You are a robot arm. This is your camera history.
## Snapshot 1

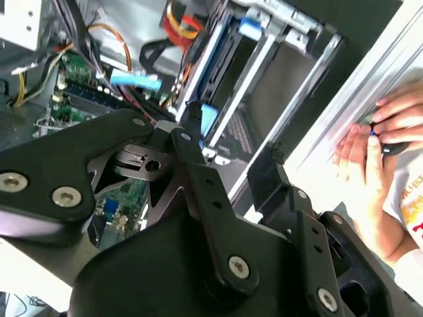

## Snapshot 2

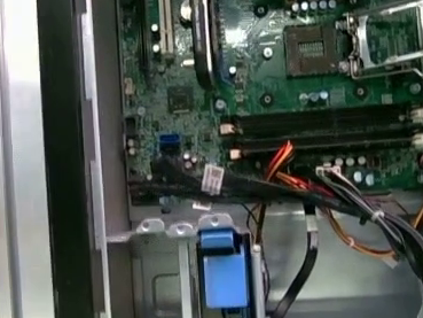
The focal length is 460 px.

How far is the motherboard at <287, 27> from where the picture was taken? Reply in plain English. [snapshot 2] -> The z-distance from the camera to the motherboard at <287, 27> is 15.2 inches.
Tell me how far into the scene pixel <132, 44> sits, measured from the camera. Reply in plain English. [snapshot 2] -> The camera sees pixel <132, 44> at a depth of 15.4 inches.
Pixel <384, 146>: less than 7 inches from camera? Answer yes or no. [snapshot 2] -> no
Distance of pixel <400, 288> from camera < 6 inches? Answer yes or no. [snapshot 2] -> no
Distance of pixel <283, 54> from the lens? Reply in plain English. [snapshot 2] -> Pixel <283, 54> has a depth from the camera of 15.2 inches.
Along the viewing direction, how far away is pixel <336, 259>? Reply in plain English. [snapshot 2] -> Measured from the camera, pixel <336, 259> is 15.0 inches away.
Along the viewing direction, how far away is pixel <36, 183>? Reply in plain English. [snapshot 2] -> Along the camera's viewing axis, pixel <36, 183> is 15.7 inches out.
